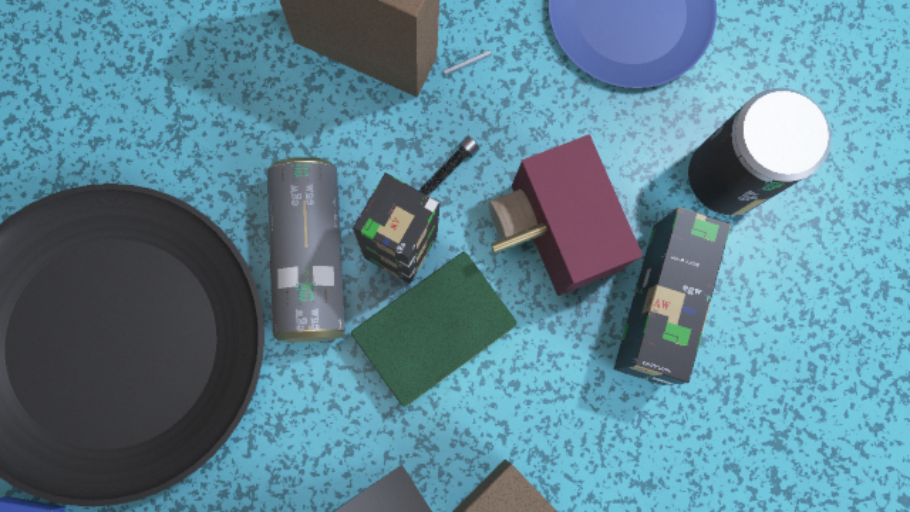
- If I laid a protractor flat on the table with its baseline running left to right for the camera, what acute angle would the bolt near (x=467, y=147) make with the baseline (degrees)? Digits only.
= 47
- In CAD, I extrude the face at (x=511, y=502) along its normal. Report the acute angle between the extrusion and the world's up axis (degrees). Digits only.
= 0
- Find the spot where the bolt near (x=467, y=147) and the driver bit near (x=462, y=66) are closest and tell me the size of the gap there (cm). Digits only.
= 5.5
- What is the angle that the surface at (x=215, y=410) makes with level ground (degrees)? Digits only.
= 26
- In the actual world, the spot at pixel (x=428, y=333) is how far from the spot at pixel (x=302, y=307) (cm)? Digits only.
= 9.6
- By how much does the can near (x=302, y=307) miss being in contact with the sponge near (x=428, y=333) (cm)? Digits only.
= 0.5
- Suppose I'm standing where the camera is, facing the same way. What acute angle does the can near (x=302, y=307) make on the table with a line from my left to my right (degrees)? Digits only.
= 86
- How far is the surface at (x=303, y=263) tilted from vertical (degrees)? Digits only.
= 87
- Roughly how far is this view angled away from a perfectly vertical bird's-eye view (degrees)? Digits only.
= 9
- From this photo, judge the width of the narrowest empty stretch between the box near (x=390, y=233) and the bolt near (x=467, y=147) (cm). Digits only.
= 1.8
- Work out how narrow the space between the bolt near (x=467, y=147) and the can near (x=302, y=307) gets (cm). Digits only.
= 6.0
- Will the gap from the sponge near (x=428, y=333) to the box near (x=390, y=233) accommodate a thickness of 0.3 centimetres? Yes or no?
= Yes.
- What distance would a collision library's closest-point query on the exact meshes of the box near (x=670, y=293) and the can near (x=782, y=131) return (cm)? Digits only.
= 2.5
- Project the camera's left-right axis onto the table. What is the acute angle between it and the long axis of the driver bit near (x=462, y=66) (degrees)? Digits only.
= 26
